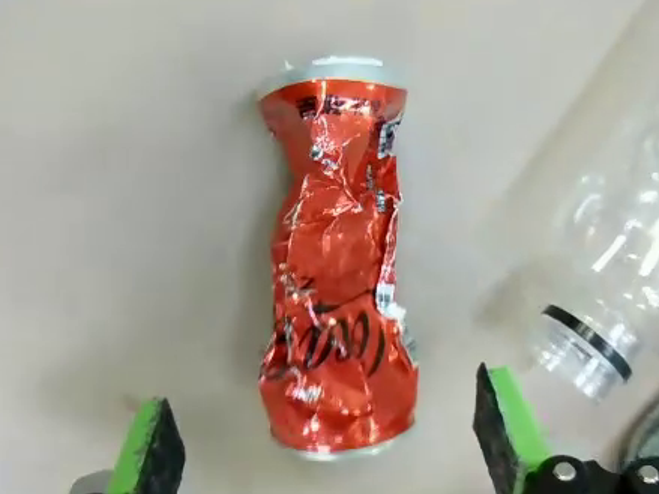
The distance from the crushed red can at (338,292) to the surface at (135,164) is 90 millimetres.
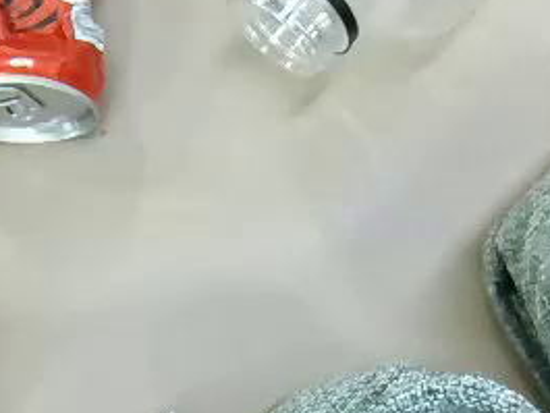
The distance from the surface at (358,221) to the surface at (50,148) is 111 millimetres.
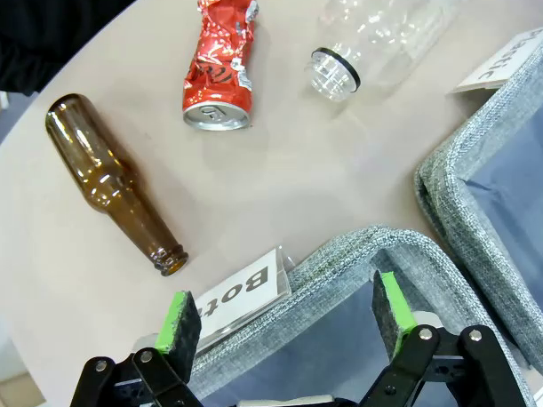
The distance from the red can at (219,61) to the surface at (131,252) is 179 millimetres.
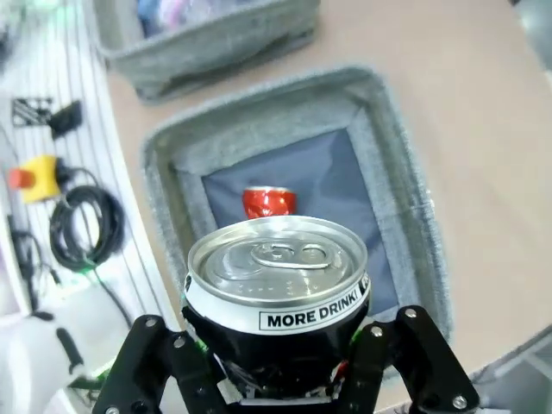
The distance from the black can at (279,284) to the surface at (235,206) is 226 millimetres.
